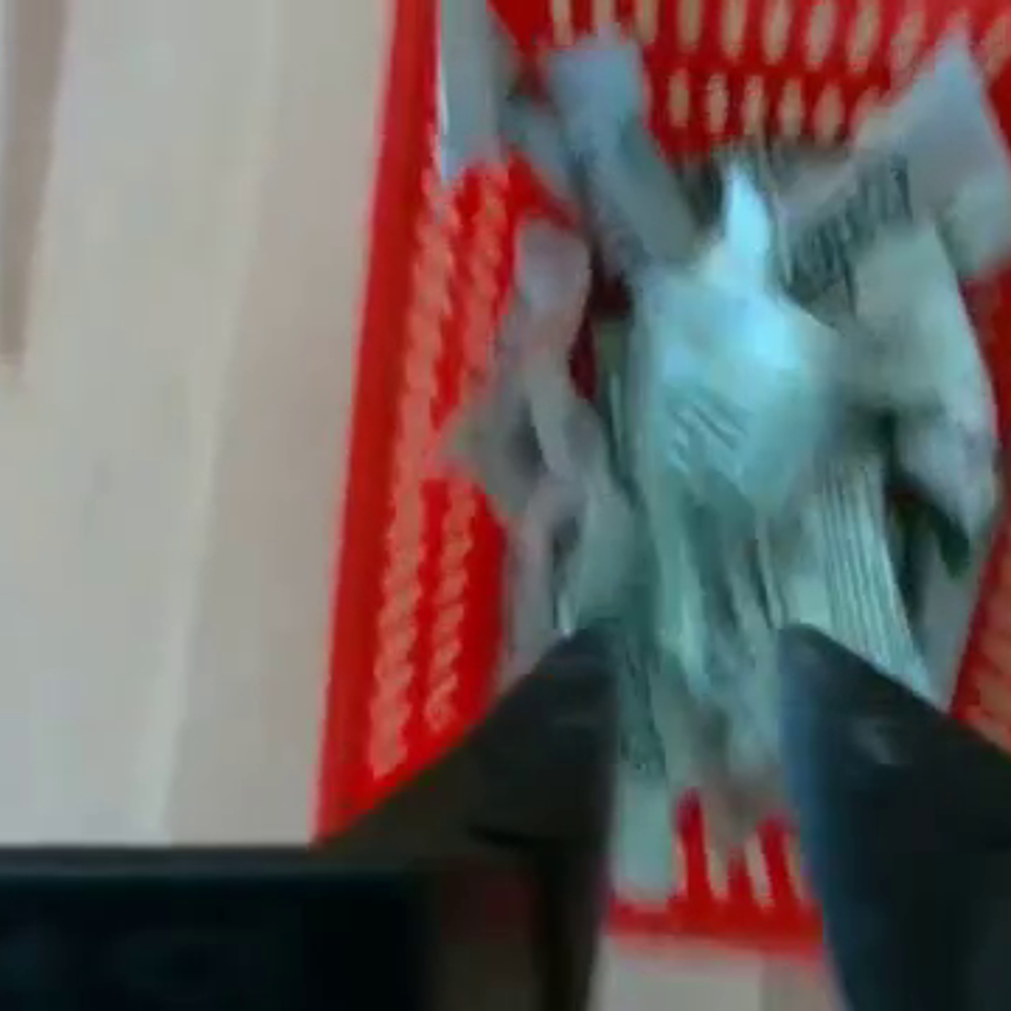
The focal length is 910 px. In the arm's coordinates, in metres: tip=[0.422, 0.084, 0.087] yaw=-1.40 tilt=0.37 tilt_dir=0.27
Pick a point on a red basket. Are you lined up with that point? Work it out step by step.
Red basket: pixel (768, 65)
Where the gripper would land: (702, 644)
Error right in the image ≈ 0.012 m
Error up in the image ≈ 0.090 m
Image right, in the arm's axes = (cos(yaw), sin(yaw)) = (cos(-1.40), sin(-1.40)) = (0.170, -0.985)
Image up, in the arm's axes = (-sin(yaw), cos(yaw)) = (0.985, 0.170)
Move = error right · image right + error up · image up = 0.012 · (0.170, -0.985) + 0.090 · (0.985, 0.170) = (0.091, 0.003) m
New position = tip + move = (0.422, 0.084) + (0.091, 0.003) = (0.513, 0.087) m
Length of the move = √(0.091² + 0.003²) = 0.091 m
Lined up (within 0.02 m)? 0.091 ≥ 0.02, so no
